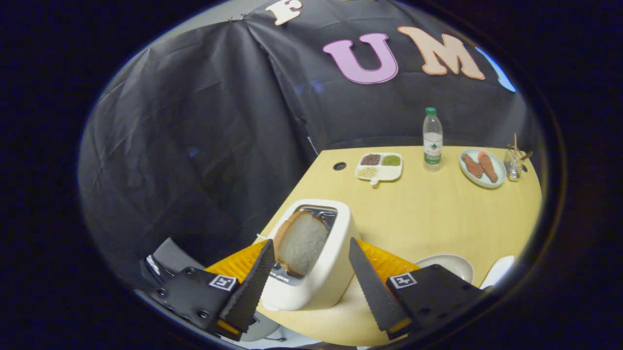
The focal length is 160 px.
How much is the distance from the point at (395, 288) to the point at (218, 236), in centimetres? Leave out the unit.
75.5
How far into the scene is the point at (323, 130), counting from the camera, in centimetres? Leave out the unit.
83.8
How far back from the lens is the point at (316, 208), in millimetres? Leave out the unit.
262
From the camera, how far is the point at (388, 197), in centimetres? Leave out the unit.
42.6
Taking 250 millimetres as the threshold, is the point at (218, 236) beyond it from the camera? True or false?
true
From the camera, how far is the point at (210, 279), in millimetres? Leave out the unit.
56
